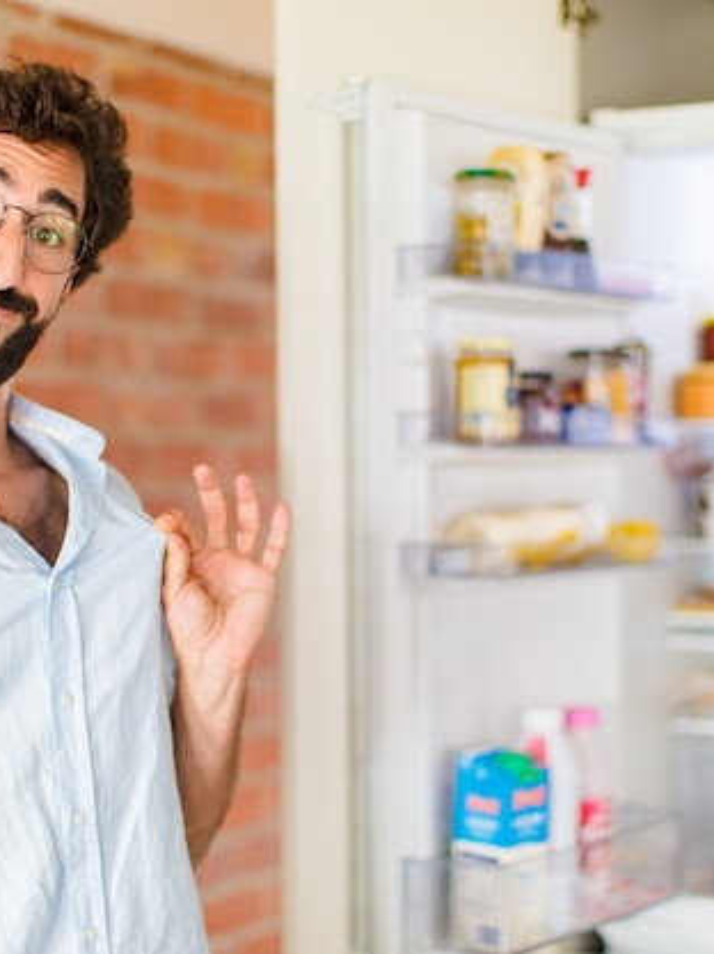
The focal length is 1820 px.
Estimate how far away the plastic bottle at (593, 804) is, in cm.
257.8
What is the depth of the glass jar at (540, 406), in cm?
248.2
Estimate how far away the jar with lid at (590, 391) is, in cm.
260.5
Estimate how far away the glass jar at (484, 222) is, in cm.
240.0
